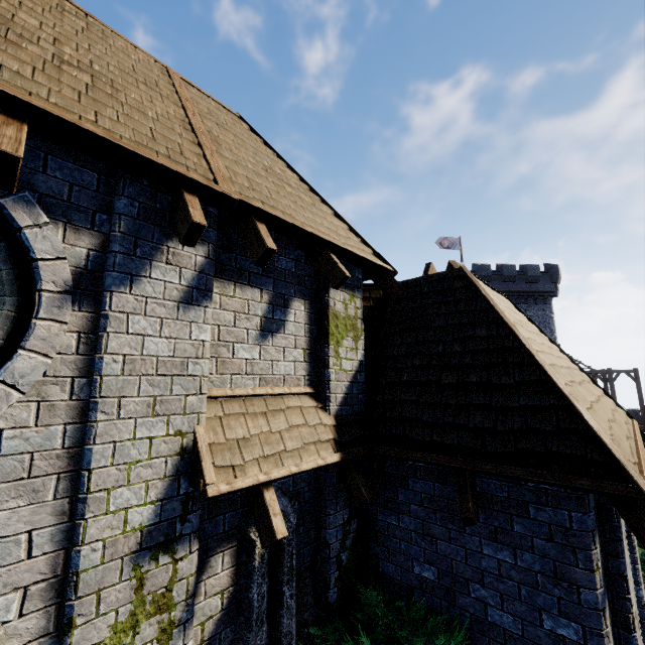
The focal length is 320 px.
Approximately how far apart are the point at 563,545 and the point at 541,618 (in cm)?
89

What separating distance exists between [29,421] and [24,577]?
1103 millimetres

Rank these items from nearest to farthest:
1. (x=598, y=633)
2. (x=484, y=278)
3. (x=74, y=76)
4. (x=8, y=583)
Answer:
(x=8, y=583), (x=74, y=76), (x=598, y=633), (x=484, y=278)

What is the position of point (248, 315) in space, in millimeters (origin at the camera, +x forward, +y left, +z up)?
(4164, 956, 85)

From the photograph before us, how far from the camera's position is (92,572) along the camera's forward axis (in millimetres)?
2531

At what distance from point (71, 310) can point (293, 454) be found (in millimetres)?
2711

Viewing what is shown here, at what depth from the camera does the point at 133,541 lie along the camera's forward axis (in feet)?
9.05

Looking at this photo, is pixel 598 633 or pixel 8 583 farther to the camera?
pixel 598 633

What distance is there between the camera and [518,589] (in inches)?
152

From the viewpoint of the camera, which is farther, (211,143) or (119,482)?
(211,143)

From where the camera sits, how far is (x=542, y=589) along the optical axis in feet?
12.1

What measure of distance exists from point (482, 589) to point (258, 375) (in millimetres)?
3937

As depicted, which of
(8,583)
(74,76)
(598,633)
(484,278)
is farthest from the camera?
(484,278)

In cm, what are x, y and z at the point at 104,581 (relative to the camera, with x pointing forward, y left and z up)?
(258, 175, -207)

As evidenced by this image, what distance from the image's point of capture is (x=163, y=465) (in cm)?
301

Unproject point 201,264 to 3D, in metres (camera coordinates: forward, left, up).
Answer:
(3.54, 1.33, 0.64)

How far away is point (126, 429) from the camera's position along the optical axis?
2.82 m

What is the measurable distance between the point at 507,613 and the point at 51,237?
20.5 ft

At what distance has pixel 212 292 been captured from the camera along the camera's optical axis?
11.9 ft

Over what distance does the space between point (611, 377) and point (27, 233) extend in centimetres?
4647

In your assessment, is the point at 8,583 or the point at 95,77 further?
the point at 95,77

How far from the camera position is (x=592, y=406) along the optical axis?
14.6ft

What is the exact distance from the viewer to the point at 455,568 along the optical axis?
4344mm
